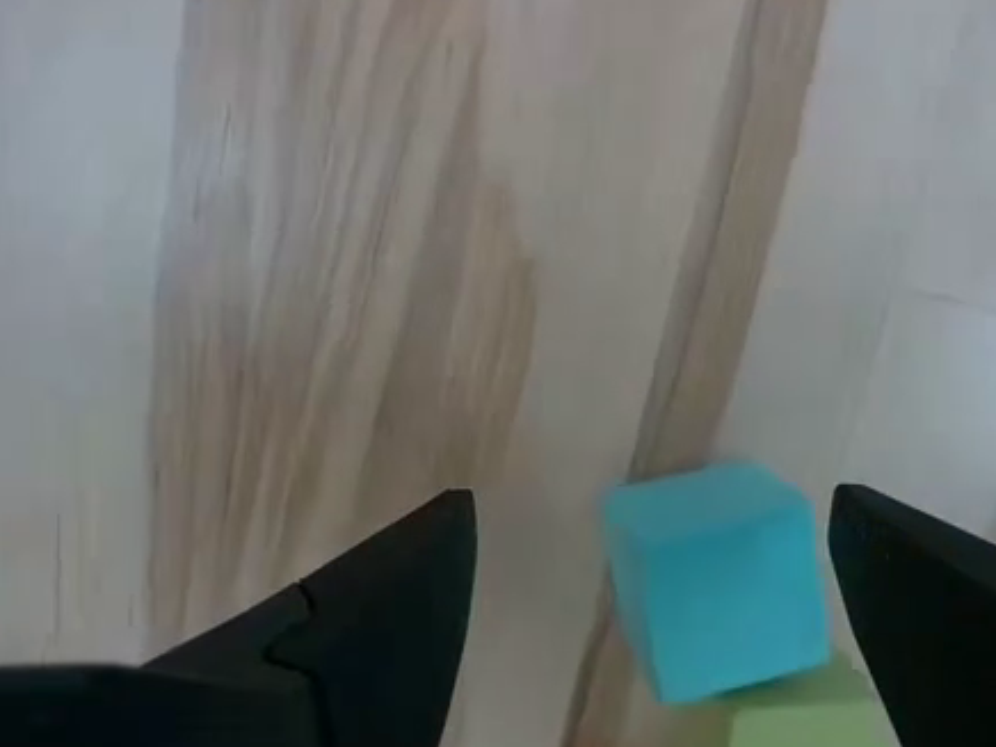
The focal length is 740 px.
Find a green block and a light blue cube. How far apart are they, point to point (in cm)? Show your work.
Green block: pixel (784, 739), depth ≈ 12.0 cm
Light blue cube: pixel (711, 526), depth ≈ 11.6 cm
Gap in the image plane ≈ 3.8 cm
Depth gap = 12.0 - 11.6 = 0.4 cm
Total distance = sqrt(gap in the image plane^2 + depth gap^2) = sqrt(3.8^2 + 0.4^2) = 3.8 cm
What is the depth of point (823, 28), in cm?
13.5
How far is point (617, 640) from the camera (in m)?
0.15
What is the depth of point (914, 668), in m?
0.08
